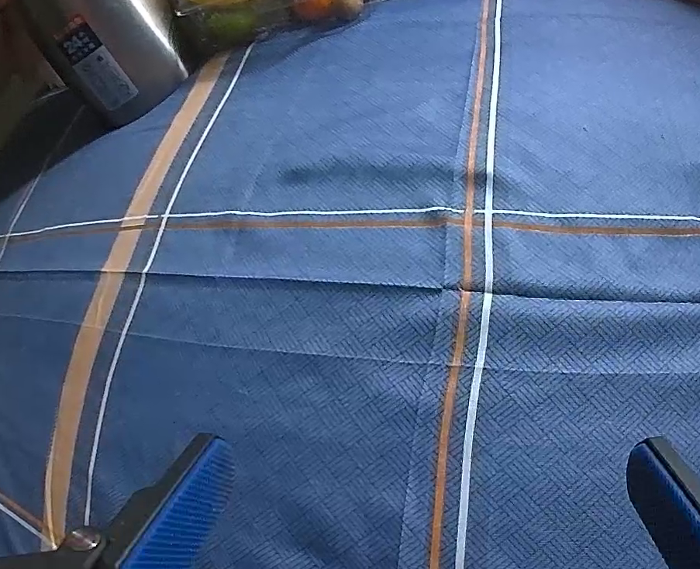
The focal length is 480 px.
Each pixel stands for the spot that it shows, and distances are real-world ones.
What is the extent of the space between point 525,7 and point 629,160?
0.163 m

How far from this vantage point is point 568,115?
231 millimetres

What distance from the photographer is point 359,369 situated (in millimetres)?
203

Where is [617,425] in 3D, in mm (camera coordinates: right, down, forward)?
(101, 55, 156)

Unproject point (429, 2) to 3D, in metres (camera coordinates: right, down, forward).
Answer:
(0.054, -0.221, 0.321)

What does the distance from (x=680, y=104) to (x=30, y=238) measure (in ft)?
1.642

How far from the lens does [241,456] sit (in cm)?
20.1

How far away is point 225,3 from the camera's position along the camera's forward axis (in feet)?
1.082

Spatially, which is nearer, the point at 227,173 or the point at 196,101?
the point at 227,173

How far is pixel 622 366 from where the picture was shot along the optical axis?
165mm

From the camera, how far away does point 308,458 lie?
7.53 inches

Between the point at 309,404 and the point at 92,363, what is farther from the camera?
the point at 92,363

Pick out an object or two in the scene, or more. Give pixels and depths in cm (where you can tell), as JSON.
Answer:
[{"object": "clear plastic tray", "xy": [270, 8]}, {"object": "bench", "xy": [339, 294], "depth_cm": 22.3}, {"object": "blue checked cloth", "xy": [612, 124], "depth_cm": 21.9}]

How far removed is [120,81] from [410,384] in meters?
0.348

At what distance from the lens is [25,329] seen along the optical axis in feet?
0.988

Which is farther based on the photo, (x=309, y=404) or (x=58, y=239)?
(x=58, y=239)

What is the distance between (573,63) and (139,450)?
1.097 ft

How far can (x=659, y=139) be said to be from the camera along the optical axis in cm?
20.5
